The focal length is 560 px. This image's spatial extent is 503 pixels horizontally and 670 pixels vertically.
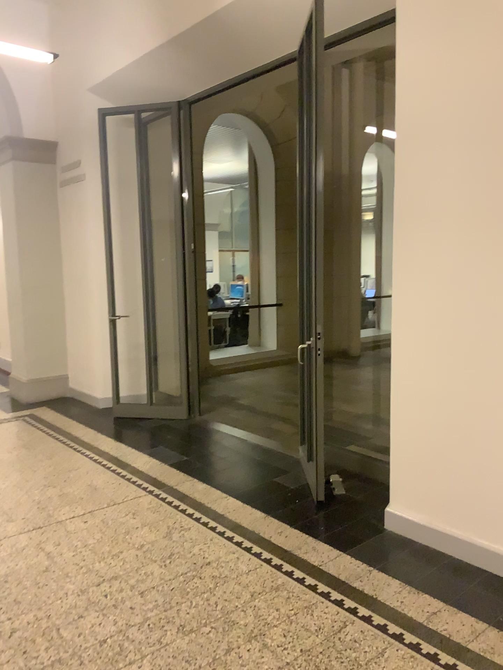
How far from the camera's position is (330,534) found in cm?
315

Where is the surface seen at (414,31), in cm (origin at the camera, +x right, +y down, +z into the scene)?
(85, -154, 290)

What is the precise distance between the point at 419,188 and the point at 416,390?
1.09m

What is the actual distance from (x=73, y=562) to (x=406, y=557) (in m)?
1.73

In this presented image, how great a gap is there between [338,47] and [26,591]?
4.00 metres

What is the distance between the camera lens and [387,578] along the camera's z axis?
2.70 meters

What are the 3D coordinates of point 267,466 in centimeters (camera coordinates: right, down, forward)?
(13, 105, 423)

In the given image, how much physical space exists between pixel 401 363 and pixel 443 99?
4.58ft

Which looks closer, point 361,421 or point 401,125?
point 401,125

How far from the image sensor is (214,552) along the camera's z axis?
2.98m

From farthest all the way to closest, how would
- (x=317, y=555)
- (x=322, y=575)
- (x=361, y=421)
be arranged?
(x=361, y=421) > (x=317, y=555) > (x=322, y=575)

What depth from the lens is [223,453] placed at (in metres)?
4.55

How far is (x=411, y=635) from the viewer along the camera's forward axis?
7.45ft

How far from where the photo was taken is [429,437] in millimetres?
3020

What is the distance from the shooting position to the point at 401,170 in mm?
3025

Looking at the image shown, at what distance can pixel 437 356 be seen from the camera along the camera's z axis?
116 inches

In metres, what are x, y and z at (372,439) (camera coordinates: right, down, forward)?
(0.96, 0.88, 4.38)

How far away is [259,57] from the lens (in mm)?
4414

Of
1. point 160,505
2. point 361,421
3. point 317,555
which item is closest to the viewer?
point 317,555

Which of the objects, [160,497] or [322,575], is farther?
[160,497]

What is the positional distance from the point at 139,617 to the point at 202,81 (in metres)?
4.13

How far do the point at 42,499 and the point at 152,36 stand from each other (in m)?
3.80

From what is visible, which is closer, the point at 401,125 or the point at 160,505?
the point at 401,125
